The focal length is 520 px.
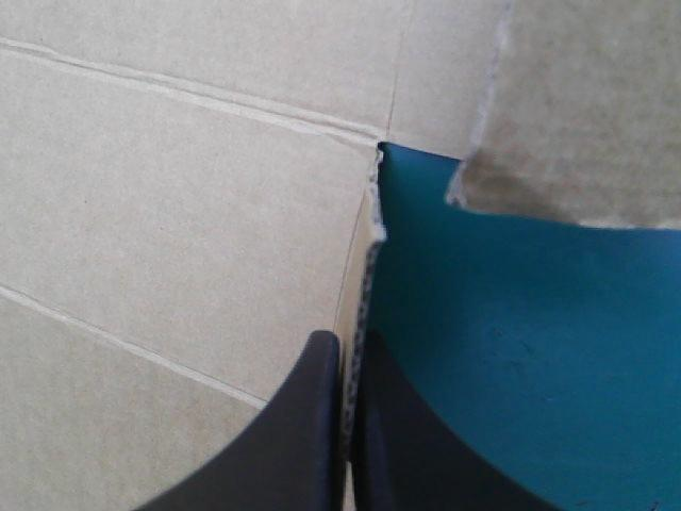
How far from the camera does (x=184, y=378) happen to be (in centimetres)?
20.6

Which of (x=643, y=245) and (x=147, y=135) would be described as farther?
(x=147, y=135)

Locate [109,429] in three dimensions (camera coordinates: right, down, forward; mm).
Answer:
(-99, 85, 228)

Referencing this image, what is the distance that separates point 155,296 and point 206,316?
2.4cm

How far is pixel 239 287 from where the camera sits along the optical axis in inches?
7.38

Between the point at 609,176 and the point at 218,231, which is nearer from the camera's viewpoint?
the point at 609,176

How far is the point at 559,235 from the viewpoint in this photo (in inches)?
5.66

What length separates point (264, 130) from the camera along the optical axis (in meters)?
0.17

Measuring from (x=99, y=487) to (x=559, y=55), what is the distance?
0.824 ft

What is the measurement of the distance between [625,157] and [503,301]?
0.165 feet

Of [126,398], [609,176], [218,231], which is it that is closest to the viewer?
[609,176]

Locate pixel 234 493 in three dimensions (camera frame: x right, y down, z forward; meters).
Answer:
(-0.012, 0.031, 0.062)

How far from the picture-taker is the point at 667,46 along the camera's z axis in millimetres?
124

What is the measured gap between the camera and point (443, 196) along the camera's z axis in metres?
0.15

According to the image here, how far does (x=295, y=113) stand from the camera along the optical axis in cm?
16.5

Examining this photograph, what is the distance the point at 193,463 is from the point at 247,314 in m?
0.07

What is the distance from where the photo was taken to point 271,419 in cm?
8.2

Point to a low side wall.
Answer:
(367, 256)
